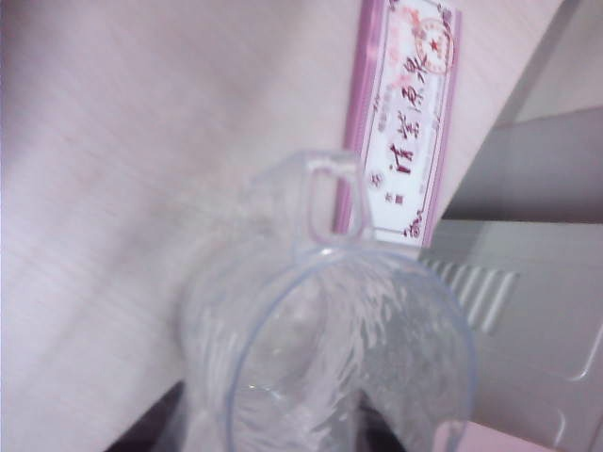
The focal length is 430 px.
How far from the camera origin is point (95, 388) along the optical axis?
0.175 metres

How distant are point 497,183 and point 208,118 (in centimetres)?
26.6

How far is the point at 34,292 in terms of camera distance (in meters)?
0.164

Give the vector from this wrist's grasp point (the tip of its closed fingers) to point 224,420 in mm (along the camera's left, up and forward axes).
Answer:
(27, -45, 89)

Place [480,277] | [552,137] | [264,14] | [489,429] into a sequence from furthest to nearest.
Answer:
[480,277] → [552,137] → [489,429] → [264,14]

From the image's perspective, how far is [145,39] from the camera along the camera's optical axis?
17.3cm

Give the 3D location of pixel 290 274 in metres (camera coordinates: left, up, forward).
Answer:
(0.008, -0.020, 0.177)

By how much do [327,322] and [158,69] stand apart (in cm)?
12.6

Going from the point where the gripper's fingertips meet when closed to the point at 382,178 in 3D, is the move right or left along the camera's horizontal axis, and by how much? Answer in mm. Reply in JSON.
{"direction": "right", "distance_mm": 47}

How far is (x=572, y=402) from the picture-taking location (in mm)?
234

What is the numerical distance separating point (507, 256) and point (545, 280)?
0.128ft

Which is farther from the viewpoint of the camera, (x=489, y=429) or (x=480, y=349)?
(x=480, y=349)

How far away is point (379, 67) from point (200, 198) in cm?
10.8

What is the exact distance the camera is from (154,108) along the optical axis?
177mm

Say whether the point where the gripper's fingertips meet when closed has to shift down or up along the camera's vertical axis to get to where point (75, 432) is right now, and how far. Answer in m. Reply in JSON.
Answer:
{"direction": "down", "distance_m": 0.045}

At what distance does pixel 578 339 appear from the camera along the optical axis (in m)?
0.249

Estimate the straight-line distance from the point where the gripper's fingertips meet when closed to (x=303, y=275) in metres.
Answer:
0.085

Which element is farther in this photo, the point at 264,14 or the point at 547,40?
the point at 547,40

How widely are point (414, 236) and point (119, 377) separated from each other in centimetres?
15.6

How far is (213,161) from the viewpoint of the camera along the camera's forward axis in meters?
0.188

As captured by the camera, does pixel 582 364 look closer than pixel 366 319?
No

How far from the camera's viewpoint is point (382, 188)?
219 millimetres

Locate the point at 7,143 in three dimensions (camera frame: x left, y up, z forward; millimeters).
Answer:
(110, 31, 156)

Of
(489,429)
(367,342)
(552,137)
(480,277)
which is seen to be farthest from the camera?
(480,277)

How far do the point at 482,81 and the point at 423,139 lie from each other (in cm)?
6.2

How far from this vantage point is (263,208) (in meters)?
0.199

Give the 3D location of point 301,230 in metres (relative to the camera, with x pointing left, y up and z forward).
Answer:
(0.004, -0.001, 0.207)
